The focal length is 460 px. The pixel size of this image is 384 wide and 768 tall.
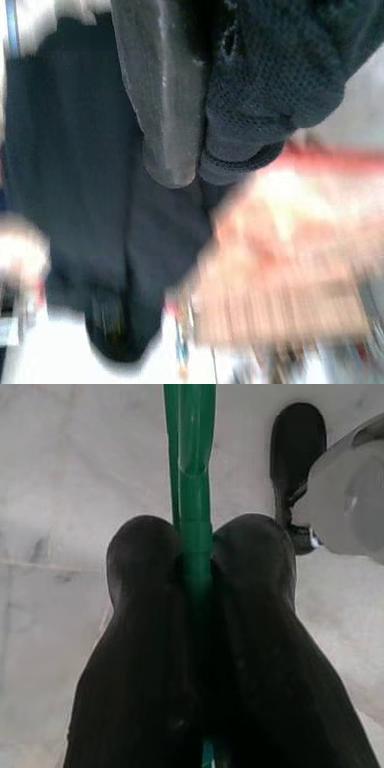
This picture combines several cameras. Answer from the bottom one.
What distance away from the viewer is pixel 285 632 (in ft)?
0.221

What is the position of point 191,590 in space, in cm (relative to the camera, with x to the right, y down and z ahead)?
(0.0, 0.2, 7.8)

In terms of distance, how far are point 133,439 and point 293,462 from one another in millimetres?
210

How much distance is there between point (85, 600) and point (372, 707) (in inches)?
17.96

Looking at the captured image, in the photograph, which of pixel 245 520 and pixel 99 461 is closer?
pixel 245 520

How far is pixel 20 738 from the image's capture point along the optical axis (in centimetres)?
74.1

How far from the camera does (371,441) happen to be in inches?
11.19

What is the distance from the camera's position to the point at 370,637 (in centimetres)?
67.8

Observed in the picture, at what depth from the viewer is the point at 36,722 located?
0.732 metres

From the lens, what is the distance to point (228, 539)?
0.291 ft

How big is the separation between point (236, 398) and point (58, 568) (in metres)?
0.343

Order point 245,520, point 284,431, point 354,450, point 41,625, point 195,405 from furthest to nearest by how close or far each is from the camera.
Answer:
point 41,625 → point 284,431 → point 354,450 → point 245,520 → point 195,405

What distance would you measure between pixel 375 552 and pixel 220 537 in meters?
0.221

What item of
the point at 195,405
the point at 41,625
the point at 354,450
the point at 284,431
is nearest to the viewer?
the point at 195,405

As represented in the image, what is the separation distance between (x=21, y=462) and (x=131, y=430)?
6.37 inches

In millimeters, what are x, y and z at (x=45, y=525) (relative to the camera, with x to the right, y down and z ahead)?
(-210, -72, 638)

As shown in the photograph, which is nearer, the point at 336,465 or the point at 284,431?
the point at 336,465

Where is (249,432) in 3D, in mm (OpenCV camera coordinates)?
(75, -188, 597)

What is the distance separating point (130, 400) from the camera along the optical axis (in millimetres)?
582

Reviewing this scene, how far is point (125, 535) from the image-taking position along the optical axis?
3.61 inches

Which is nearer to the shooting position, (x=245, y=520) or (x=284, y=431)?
(x=245, y=520)

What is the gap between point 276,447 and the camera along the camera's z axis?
1.927ft

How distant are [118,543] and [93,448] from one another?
0.551 m
